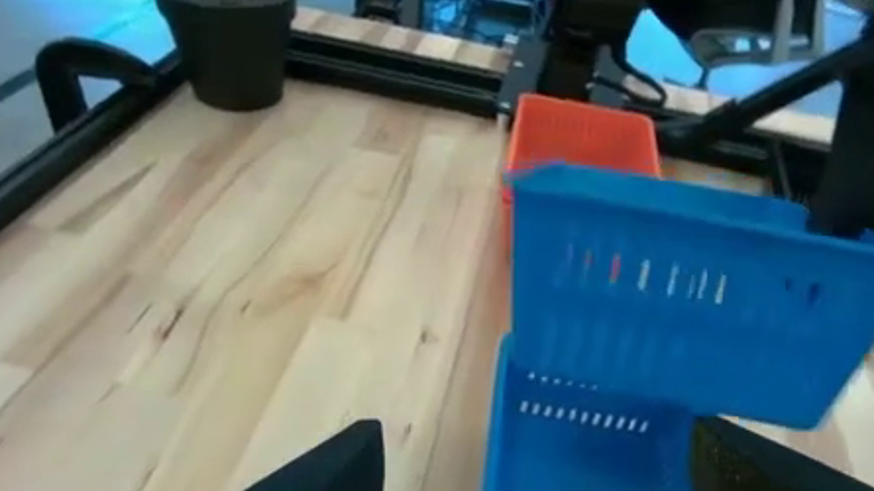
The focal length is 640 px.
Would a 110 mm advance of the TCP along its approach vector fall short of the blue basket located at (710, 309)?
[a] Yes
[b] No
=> [b]
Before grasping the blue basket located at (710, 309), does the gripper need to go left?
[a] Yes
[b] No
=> [b]
